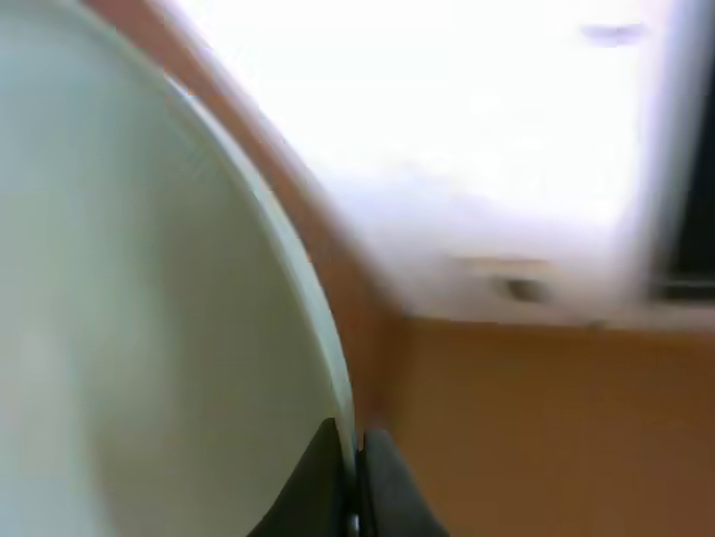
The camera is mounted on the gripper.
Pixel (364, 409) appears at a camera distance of 0.764 meters.
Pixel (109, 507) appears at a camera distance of 0.132 meters.
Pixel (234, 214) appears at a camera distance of 0.100 meters.
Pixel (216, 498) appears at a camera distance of 0.118 meters.
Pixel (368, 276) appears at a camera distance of 0.773 meters.
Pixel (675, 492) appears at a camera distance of 0.656 meters.
